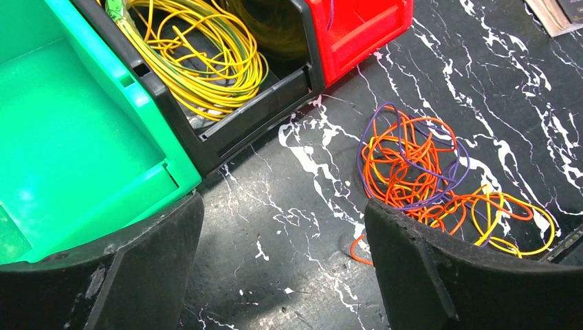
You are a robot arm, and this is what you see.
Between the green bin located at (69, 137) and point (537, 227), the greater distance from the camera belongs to point (537, 227).
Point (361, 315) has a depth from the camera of 8.8 inches.
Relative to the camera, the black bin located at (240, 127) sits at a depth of 8.1 inches.
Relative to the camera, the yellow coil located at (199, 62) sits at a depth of 9.9 inches.
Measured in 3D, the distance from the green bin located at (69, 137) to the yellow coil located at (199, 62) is 4.5 inches.
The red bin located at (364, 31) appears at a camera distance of 9.8 inches.
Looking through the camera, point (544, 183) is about 11.6 inches away.
